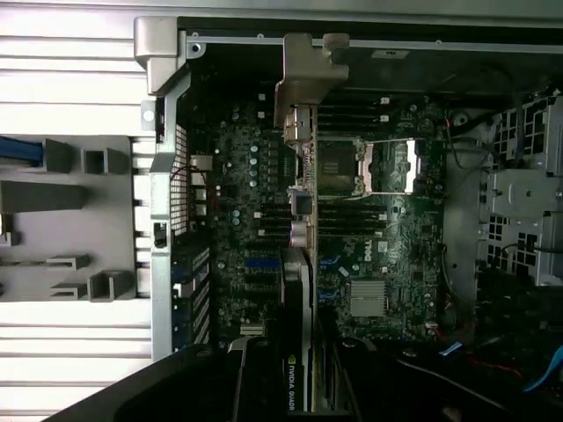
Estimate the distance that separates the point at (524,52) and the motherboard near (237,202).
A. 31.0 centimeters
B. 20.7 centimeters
A

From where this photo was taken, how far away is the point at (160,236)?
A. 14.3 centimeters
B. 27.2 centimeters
B

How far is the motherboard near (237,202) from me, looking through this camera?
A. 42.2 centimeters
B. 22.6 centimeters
A

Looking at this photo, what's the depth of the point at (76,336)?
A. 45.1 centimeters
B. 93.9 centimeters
A

